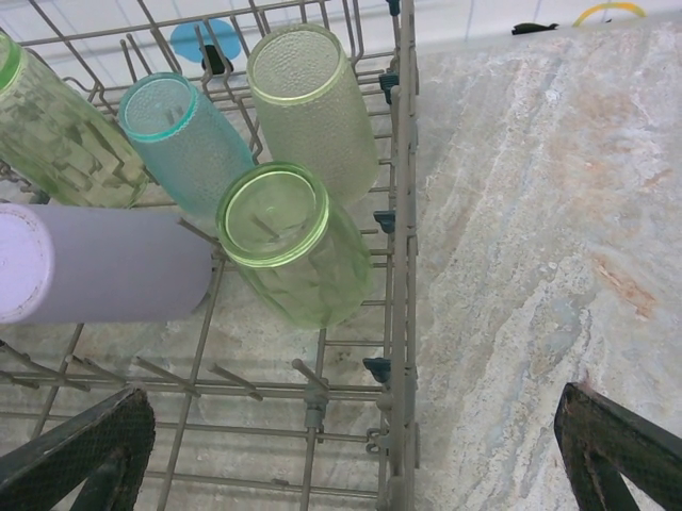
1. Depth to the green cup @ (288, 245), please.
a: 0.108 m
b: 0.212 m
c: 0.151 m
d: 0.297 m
b
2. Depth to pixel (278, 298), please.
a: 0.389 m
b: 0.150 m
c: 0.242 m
c
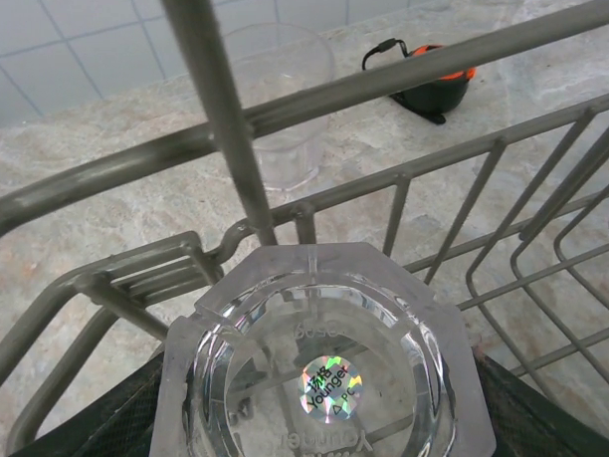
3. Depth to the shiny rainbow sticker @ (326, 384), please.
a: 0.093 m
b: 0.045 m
a
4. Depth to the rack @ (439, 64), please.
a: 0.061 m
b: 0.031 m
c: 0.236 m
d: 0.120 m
a
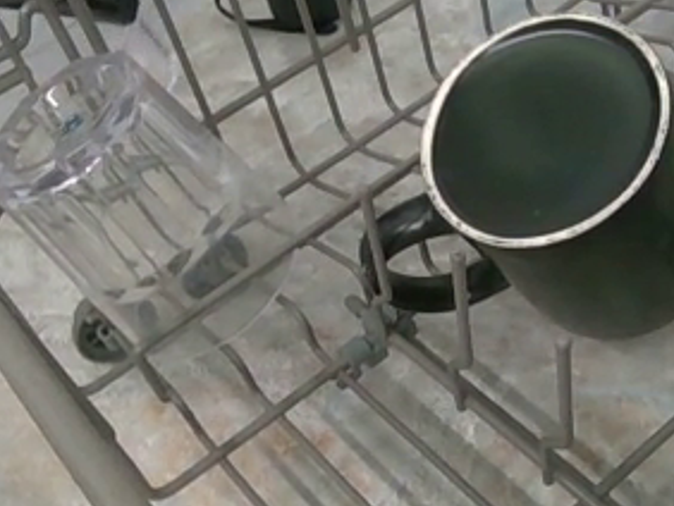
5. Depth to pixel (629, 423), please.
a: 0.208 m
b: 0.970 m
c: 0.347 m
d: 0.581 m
c
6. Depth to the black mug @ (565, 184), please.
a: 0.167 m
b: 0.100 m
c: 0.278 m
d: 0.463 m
c
